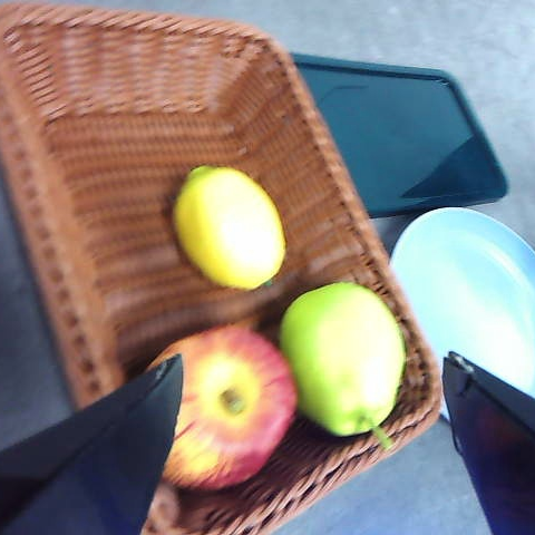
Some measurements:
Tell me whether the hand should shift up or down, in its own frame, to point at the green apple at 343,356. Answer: Down
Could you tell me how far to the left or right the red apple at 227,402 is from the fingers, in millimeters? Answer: Left 39 mm
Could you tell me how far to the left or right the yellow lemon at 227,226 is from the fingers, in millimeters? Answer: Left 48 mm
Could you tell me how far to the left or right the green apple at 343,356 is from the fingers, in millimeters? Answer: Right 15 mm
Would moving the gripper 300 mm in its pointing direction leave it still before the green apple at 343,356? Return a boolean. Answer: False
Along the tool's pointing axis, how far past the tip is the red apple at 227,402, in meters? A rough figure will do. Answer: Around 0.08 m
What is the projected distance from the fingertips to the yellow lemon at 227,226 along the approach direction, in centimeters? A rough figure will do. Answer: Around 16 cm
